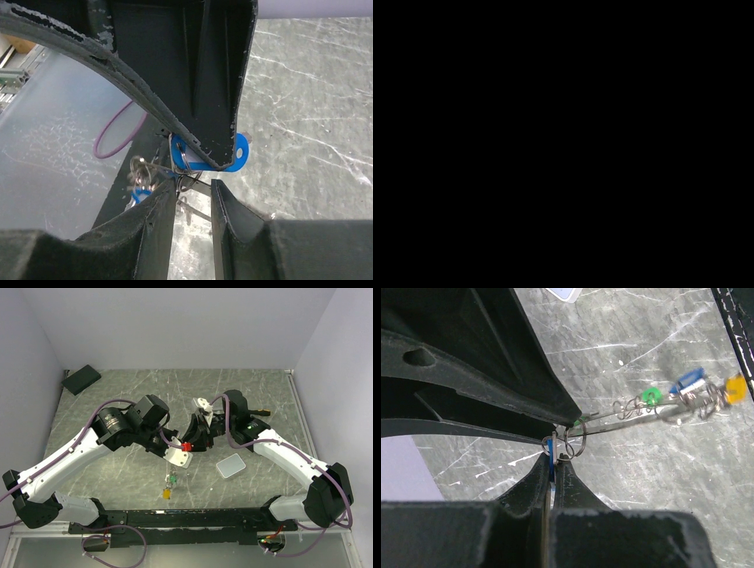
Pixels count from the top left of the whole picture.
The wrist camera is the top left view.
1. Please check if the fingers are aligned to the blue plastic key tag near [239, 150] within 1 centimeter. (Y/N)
N
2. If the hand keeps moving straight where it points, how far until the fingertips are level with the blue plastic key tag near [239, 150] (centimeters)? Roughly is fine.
2 centimeters
